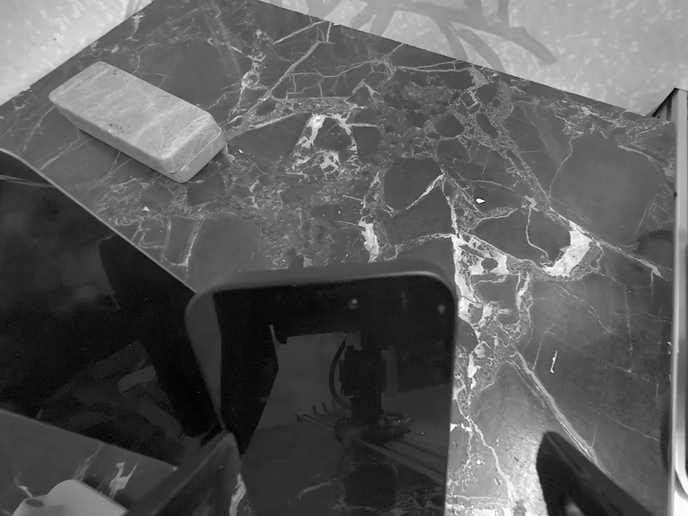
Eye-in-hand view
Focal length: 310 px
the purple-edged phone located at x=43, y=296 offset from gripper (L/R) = left: 13 cm
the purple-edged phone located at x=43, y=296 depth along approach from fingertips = 4 cm
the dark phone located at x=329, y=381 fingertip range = 3 cm
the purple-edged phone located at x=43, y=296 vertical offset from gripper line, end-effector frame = up: 3 cm
